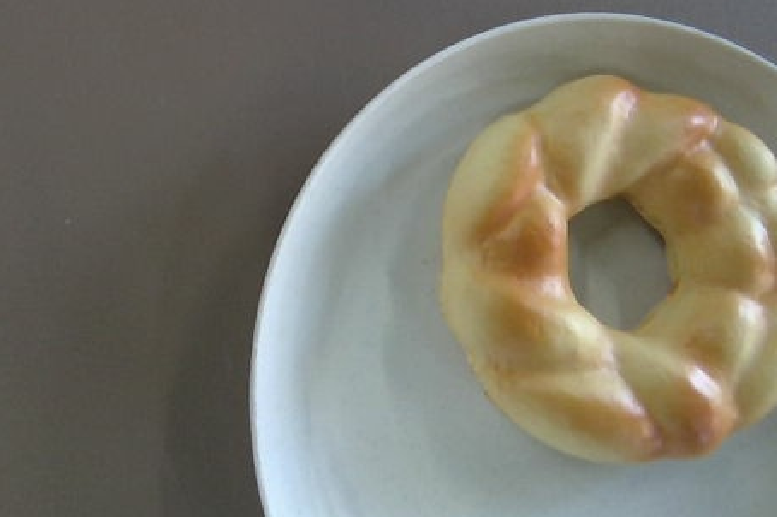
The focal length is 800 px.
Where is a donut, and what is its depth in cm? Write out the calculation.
Location: (658, 389)
Edge pixels: (626, 81), (626, 461)
Span in pixels = 461 - 81 = 380 px
Actual span ≈ 10.2 cm
Distance from the camera = focal length * actual span / span in pixels = 800 * 10.2 / 380 = 21.5 cm
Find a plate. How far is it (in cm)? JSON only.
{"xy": [384, 456], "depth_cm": 22.0}
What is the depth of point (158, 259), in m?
0.223
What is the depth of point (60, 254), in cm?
22.0
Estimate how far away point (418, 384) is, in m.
0.225
